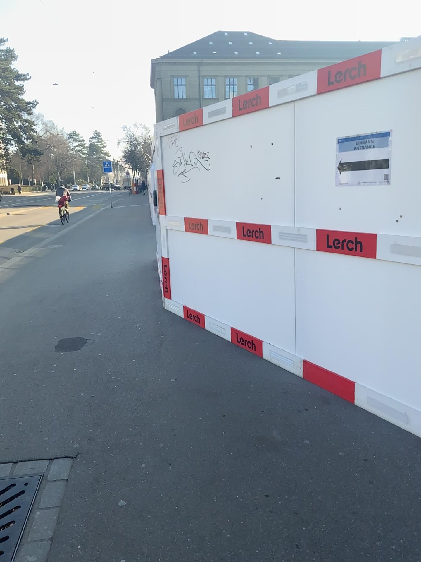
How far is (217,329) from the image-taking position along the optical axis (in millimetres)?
4617

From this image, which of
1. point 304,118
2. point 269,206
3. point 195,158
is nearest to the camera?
point 304,118

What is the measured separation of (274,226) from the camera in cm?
358

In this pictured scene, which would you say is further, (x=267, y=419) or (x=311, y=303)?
(x=311, y=303)

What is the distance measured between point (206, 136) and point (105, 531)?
3345 mm

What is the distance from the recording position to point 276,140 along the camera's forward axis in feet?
11.2

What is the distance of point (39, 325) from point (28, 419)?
2019 mm

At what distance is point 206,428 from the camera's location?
2.84m

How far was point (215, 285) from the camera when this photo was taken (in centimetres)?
457

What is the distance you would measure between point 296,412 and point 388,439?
1.86 ft

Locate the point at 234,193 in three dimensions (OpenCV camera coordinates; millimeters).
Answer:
(216, -703, 4008)

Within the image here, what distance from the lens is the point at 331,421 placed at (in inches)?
111

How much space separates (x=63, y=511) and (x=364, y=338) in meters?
1.96

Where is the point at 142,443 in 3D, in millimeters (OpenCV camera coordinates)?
(-390, 980, 2705)

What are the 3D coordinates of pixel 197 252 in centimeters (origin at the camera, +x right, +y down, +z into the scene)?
(-13, -23, 481)

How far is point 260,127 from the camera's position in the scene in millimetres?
3559

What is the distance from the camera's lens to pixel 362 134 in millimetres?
2719

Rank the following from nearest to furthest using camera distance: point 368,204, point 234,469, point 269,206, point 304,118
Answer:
point 234,469, point 368,204, point 304,118, point 269,206

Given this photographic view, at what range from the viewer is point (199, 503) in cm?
218

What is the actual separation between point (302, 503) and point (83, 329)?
10.5 feet

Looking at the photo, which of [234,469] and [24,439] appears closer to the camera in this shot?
[234,469]

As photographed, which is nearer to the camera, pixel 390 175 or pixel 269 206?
pixel 390 175

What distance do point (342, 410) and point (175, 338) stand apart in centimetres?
198
